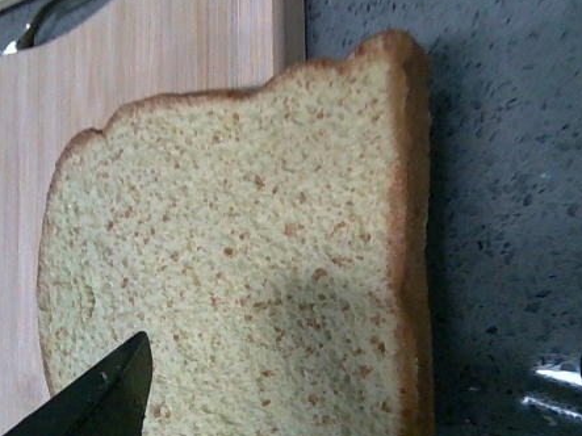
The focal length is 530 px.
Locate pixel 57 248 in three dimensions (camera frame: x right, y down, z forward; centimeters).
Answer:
(-8.2, 1.1, 18.6)

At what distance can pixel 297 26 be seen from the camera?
6.36 inches

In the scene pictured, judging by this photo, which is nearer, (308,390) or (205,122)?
(308,390)

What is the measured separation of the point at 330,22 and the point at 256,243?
74mm

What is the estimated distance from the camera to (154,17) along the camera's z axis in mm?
188

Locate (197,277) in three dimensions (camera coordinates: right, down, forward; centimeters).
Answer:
(-2.5, 1.6, 14.4)

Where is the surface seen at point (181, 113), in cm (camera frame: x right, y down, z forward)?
(-3.1, -2.9, 14.9)

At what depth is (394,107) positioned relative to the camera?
0.364ft

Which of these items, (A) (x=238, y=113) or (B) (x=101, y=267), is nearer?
(A) (x=238, y=113)

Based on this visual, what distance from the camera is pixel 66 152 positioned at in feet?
0.605

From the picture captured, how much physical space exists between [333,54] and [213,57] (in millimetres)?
39

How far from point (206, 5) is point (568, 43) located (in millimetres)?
109

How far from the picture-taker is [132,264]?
6.34 inches

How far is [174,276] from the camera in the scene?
0.149 metres

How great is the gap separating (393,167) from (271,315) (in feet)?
0.153

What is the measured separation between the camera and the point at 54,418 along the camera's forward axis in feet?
0.247

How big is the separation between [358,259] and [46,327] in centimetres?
12.9

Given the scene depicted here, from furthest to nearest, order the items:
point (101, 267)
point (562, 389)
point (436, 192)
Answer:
point (101, 267) → point (436, 192) → point (562, 389)

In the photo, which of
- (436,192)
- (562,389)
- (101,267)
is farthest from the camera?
(101,267)

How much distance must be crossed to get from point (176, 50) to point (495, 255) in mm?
123

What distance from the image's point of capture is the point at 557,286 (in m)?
0.116

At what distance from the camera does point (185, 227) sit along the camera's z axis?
14.7 cm

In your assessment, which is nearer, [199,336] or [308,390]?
[308,390]
